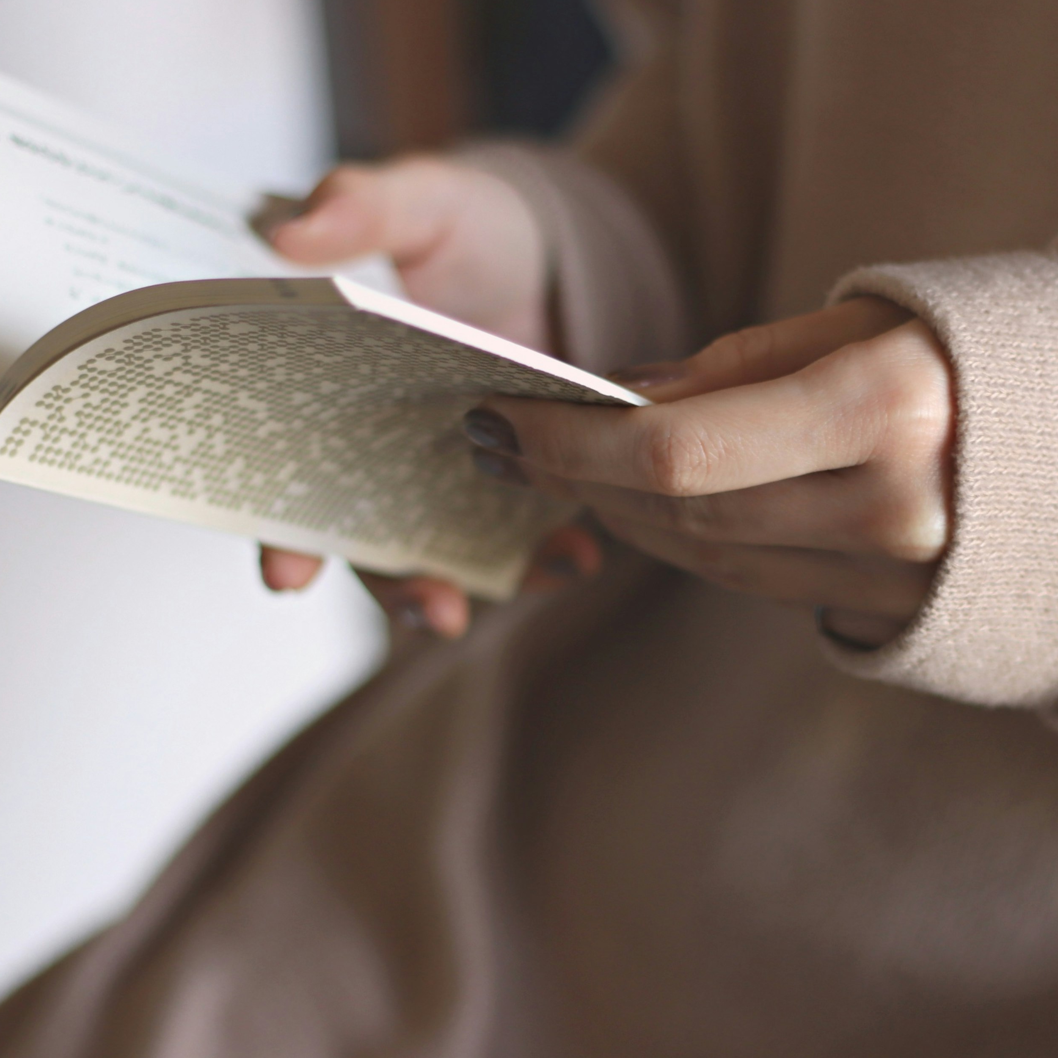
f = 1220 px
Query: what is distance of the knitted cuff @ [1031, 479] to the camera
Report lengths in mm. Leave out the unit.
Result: 227
